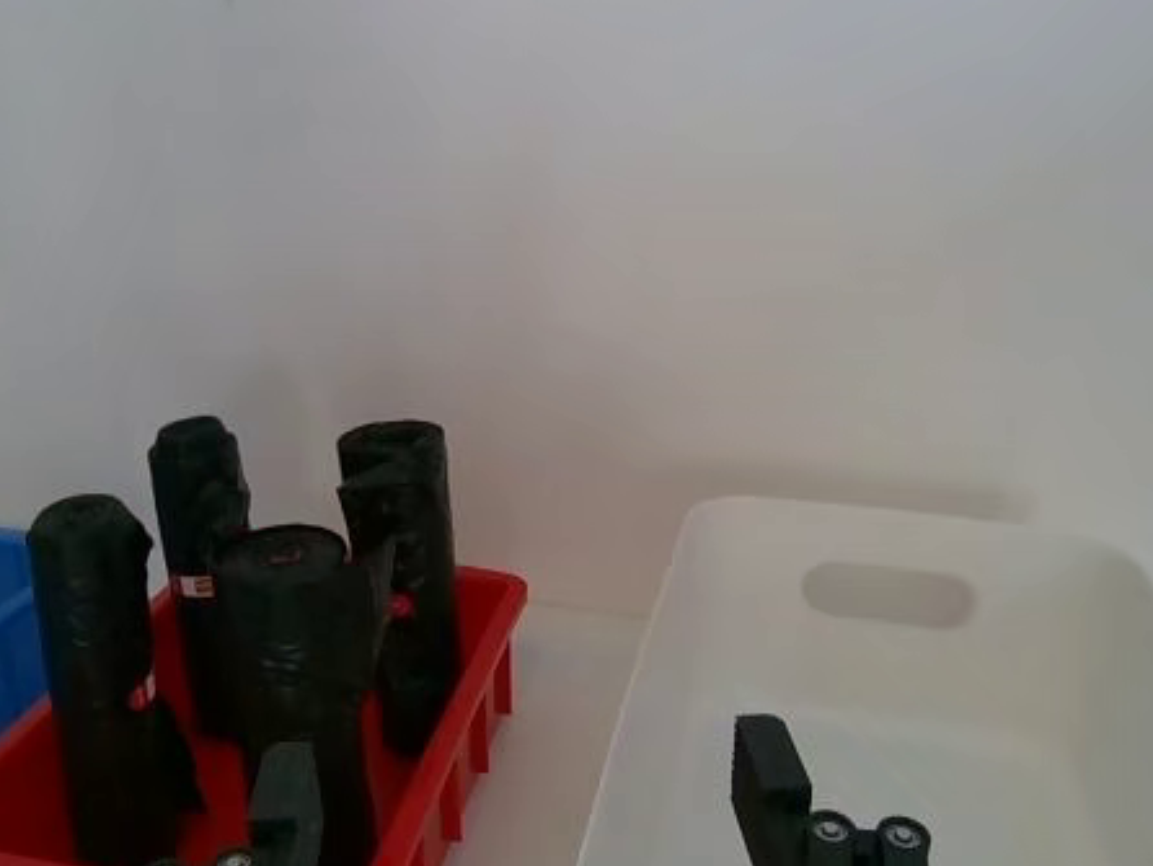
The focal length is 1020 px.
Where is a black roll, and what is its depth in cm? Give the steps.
Pixel: (130, 779)
Edges: (49, 692), (151, 675)
Size in the image = sqrt((151 - 49)**2 + (692 - 675)**2) = 103 px
Actual size ~ 3.8 cm
Depth = focal length * actual size / size in the image = 1020 * 3.8 / 103 = 37.6 cm
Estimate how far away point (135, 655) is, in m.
0.383
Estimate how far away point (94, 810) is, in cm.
39.9
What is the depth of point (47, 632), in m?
0.374
